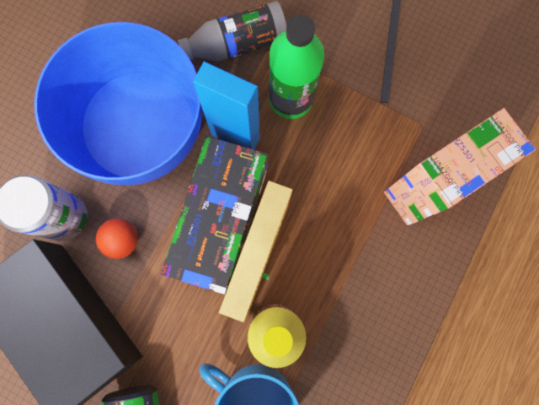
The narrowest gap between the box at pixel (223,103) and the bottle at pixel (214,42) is 79mm.
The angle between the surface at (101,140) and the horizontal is 0 deg.
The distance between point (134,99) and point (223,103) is 221mm.
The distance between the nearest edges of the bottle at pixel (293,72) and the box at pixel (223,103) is 44mm.
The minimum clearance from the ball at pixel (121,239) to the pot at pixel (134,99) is 44mm.
